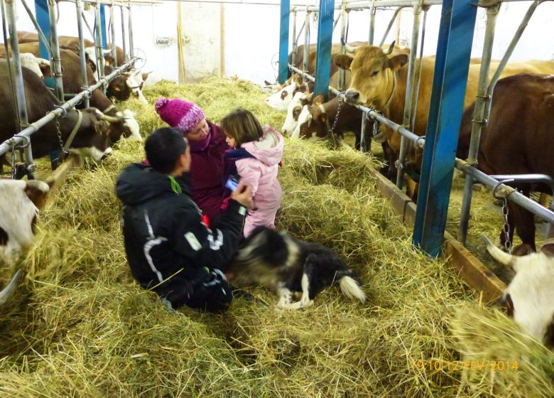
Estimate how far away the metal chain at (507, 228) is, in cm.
293.7
